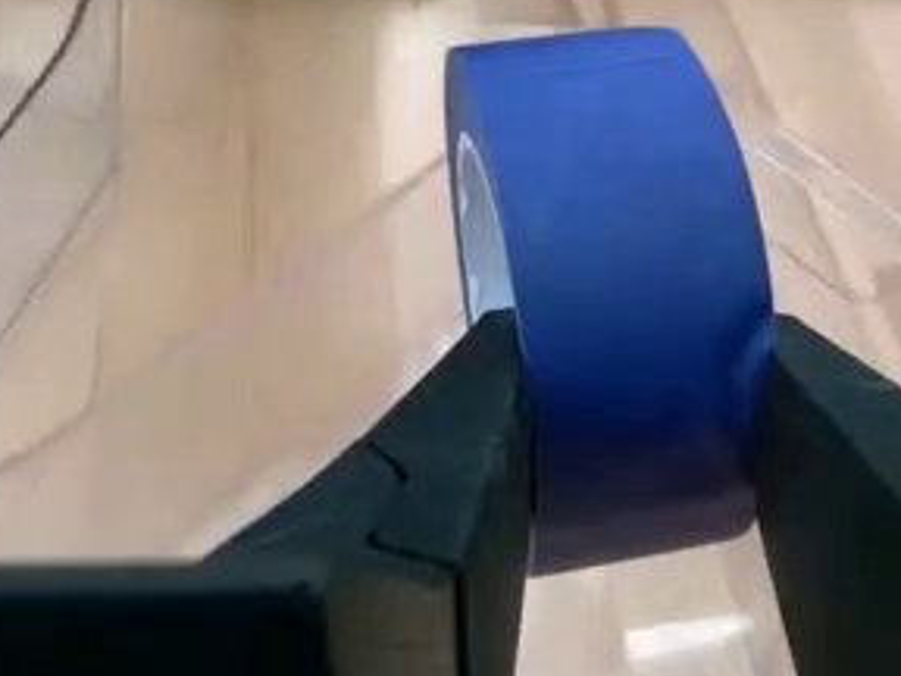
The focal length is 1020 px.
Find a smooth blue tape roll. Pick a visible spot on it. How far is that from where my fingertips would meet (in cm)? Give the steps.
Where the fingertips would meet: at (647, 366), depth ≈ 10.9 cm
Smooth blue tape roll: at (599, 176), depth ≈ 10.5 cm
Forward = object depth - fingertip depth = 10.5 - 10.9 = -0.4 cm
Right of the fingertips ≈ -0.5 cm
Down from the fingertips ≈ -2.0 cm
Distance = √(forward² + right² + down²) = √((-0.4)² + (-0.5)² + (-2.0)²) = 2.1 cm
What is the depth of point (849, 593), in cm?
7.6
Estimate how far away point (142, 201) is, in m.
0.350
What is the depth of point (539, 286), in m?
0.100
